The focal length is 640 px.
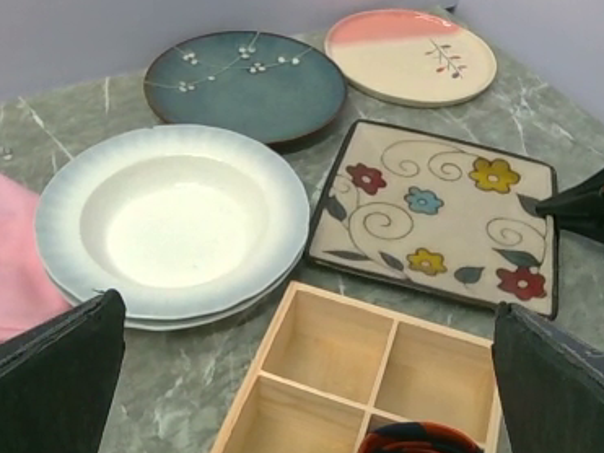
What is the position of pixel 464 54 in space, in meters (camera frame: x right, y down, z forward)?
(0.204, -0.215, 0.790)

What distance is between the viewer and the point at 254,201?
21.16 inches

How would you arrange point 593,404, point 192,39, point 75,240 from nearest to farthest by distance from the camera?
point 593,404 < point 75,240 < point 192,39

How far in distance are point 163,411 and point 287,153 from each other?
11.63 inches

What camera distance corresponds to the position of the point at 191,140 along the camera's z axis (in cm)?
56.5

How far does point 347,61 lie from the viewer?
2.499ft

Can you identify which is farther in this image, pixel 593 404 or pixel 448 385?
pixel 448 385

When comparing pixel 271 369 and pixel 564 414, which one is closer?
pixel 564 414

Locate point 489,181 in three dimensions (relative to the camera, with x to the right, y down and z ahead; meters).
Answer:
(0.184, -0.044, 0.618)

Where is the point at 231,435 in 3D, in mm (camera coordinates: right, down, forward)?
(-41, 125, 379)

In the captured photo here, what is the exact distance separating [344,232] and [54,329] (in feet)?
1.46

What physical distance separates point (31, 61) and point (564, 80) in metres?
0.62

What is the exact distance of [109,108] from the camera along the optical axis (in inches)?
26.59

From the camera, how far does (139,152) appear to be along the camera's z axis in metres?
0.55

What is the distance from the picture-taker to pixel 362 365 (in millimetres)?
468

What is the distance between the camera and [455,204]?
1.945 ft

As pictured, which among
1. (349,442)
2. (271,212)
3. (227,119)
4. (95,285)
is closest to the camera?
(349,442)

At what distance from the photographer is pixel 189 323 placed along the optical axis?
1.435 ft

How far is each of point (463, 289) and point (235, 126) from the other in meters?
0.29

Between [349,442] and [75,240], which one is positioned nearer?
[349,442]

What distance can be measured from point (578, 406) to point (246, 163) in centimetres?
47.3

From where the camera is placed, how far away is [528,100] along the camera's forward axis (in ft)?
2.44
